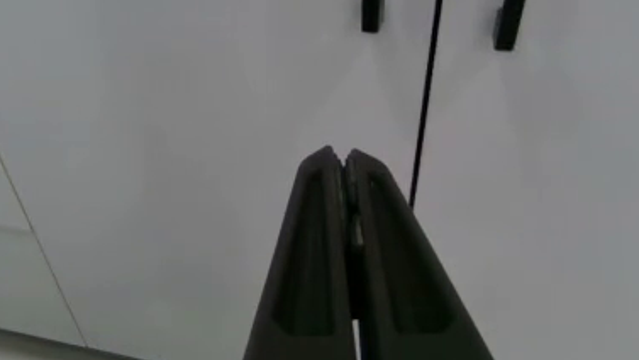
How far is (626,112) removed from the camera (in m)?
0.351

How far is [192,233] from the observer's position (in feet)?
1.740

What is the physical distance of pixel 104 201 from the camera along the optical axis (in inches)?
20.80

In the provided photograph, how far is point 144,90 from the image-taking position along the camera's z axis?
17.25 inches

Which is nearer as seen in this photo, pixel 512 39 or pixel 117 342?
pixel 512 39

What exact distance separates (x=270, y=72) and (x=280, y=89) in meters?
0.015

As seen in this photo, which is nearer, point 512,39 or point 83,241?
point 512,39

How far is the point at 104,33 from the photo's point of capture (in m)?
0.412

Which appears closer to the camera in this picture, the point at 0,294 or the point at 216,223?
the point at 216,223

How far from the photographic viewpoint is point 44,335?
2.364 ft

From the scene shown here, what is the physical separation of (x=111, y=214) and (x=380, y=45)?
32.3 cm

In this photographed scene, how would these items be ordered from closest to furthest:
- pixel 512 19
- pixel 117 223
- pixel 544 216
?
pixel 512 19 < pixel 544 216 < pixel 117 223

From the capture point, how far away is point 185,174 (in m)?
0.484

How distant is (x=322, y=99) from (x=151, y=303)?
1.128 feet

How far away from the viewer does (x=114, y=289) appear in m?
0.617

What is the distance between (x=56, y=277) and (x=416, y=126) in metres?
0.464

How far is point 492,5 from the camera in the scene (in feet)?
1.076

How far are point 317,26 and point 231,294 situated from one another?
313 mm

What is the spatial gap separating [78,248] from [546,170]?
0.464 metres

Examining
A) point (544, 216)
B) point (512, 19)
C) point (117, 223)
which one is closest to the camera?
point (512, 19)

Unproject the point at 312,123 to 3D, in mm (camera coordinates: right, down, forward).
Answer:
(-5, -43, 425)

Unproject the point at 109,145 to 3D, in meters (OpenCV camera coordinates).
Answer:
(-0.183, -0.030, 0.481)

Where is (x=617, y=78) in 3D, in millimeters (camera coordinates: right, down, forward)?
(179, -60, 338)
